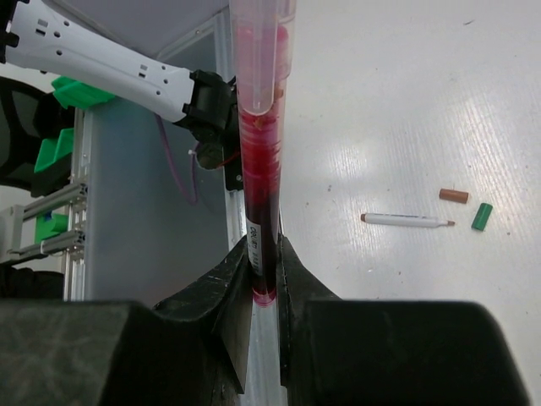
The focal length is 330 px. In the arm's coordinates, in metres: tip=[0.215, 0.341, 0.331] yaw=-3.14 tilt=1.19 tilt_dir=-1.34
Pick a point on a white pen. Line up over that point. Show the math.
White pen: pixel (368, 217)
Spot straight below the gripper: (399, 272)
Gap right in the image ≈ -0.033 m
Gap up in the image ≈ 0.072 m
Image right, in the arm's axes = (cos(yaw), sin(yaw)) = (cos(-3.14), sin(-3.14)) = (-1.000, -0.002)
Image up, in the arm's axes = (-sin(yaw), cos(yaw)) = (0.002, -1.000)
Move = gap right × image right + gap up × image up = -0.033 × (-1.000, -0.002) + 0.072 × (0.002, -1.000) = (0.033, -0.072) m
New position = tip + move = (0.215, 0.341) + (0.033, -0.072) = (0.248, 0.269) m
Distance to move = √(0.033² + (-0.072)²) = 0.079 m
Already lined up (within 0.02 m)? 0.079 ≥ 0.02, so no
